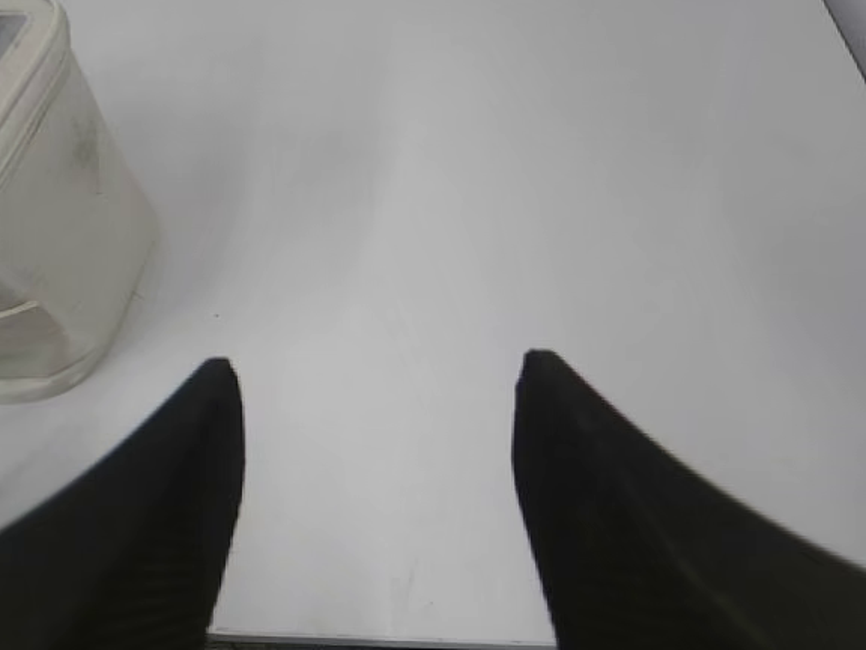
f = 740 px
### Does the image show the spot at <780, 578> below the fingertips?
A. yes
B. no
A. yes

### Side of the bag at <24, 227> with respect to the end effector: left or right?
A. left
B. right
A. left

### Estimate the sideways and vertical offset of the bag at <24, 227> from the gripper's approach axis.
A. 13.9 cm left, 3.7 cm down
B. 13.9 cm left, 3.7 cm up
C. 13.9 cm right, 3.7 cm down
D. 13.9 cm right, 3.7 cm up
A. 13.9 cm left, 3.7 cm down

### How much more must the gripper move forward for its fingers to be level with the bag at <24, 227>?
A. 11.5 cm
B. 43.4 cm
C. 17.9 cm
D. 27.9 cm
C. 17.9 cm

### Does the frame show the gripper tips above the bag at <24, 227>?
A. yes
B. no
B. no

